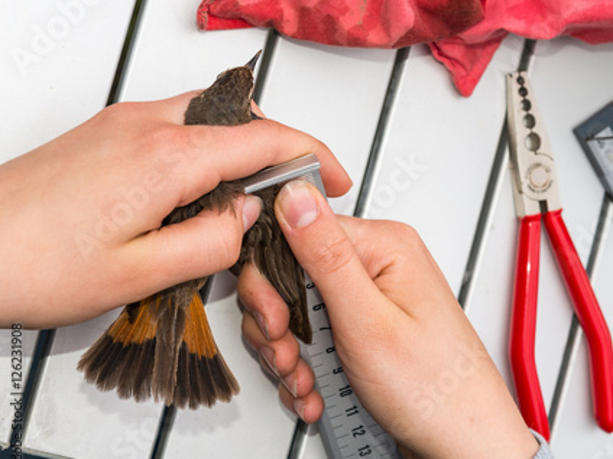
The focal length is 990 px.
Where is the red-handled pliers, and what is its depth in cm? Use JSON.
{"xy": [528, 266], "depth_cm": 47.5}
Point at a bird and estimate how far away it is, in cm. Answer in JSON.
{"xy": [177, 313], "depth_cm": 40.4}
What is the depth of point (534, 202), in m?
0.479
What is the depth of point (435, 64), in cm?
48.3
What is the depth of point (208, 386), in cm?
42.1
